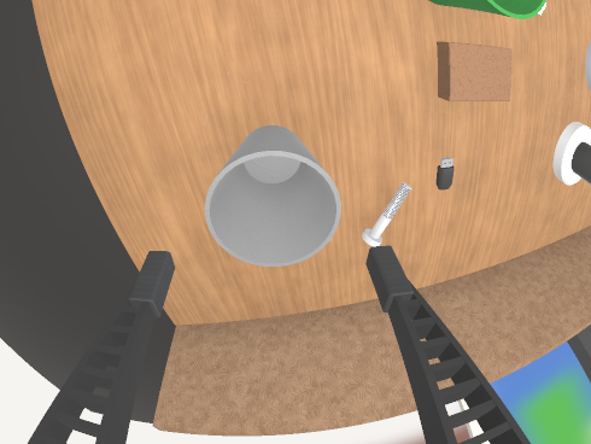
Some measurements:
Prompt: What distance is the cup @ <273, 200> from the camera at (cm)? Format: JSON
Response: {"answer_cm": 24.8}

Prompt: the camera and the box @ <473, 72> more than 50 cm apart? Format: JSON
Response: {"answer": false}

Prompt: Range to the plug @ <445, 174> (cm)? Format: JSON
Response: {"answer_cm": 26.8}

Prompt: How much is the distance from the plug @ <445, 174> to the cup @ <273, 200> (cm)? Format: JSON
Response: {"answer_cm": 17.9}

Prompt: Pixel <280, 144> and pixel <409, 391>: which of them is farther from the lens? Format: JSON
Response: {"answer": "pixel <409, 391>"}

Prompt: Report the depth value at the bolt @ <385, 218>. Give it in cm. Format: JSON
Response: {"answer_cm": 28.5}

